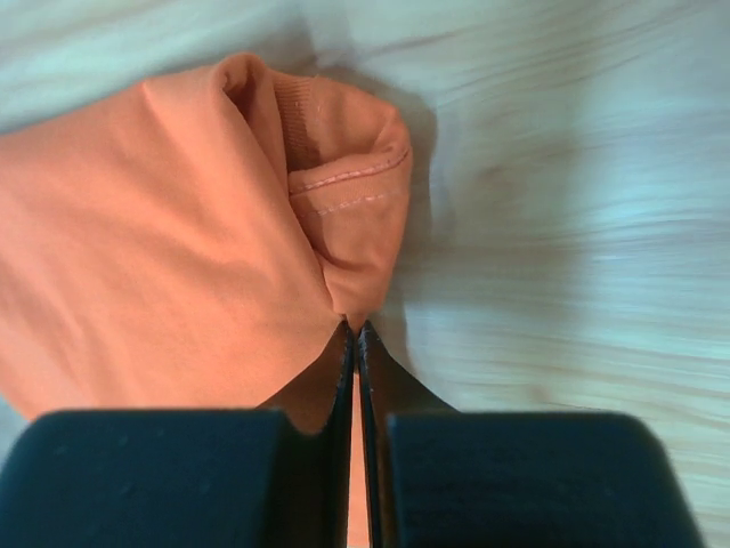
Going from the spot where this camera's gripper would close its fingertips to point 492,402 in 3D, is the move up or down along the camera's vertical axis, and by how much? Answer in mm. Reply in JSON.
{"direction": "down", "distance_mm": 28}

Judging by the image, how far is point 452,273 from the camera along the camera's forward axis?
0.14 metres

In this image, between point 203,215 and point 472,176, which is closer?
point 472,176

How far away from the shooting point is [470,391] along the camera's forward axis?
16.3cm

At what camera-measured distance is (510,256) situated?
5.24 inches

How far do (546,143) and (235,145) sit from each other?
0.08 m

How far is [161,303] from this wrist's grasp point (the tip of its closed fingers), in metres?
0.08

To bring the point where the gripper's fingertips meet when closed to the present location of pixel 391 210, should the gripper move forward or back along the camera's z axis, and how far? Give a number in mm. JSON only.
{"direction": "back", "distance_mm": 27}

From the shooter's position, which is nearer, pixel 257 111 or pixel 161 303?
pixel 257 111

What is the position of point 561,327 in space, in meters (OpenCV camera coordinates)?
(0.064, 0.017, 0.138)

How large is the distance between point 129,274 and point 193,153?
66 mm

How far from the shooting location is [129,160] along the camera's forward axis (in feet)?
0.48

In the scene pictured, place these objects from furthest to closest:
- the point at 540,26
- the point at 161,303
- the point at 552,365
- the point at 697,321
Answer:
the point at 161,303
the point at 552,365
the point at 697,321
the point at 540,26

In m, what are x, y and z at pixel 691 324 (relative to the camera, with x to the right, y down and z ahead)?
(0.095, 0.015, 0.124)

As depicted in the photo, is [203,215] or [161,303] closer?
[203,215]

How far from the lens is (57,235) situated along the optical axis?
0.18 metres

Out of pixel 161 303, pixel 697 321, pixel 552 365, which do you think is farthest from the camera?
pixel 161 303

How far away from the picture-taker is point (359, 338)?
128mm

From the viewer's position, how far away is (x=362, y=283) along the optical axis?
128 mm

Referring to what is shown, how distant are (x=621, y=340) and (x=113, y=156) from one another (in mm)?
175

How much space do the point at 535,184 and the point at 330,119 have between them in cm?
5.9

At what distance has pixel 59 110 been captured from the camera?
0.543ft

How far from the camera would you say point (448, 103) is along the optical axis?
11.8 centimetres

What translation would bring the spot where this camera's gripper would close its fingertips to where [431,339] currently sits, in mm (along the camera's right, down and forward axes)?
(27, 4, 9)

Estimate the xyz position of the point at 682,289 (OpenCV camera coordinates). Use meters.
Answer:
(0.089, 0.005, 0.121)

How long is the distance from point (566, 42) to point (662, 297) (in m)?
0.07
